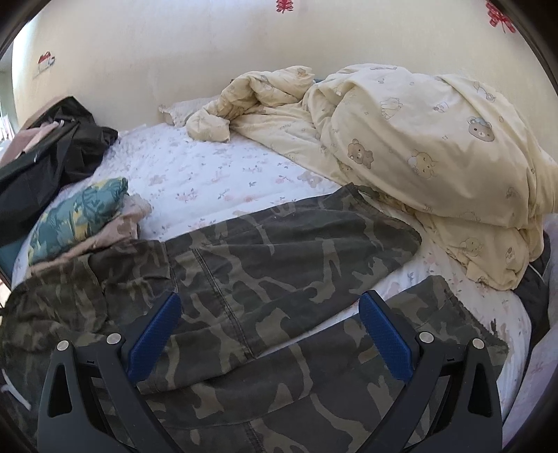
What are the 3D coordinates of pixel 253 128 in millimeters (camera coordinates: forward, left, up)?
(750, 66, 392)

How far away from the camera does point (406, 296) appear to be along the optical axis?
261 mm

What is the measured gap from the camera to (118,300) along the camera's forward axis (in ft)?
0.912

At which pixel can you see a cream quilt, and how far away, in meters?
(435, 146), 0.247 meters

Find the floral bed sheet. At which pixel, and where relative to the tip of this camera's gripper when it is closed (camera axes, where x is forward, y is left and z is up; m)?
(195, 171), offset (0.447, 0.217, 0.211)

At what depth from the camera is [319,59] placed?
100.7cm

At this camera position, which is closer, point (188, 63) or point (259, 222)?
point (259, 222)

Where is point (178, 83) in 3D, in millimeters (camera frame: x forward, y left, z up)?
(1104, 623, 1012)

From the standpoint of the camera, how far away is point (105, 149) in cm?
81.5

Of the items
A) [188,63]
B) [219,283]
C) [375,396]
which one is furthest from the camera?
[188,63]

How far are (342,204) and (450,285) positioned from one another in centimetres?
27.8

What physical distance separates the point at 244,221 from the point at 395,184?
31.0 centimetres

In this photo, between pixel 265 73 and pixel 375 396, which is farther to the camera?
pixel 265 73

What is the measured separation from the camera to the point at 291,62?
3.932 ft

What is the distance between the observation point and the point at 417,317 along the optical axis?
0.774 ft

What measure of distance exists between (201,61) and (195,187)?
4.034 feet

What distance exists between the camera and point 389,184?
1.245 ft

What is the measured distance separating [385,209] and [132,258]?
1.710 feet

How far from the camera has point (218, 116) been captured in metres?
0.775
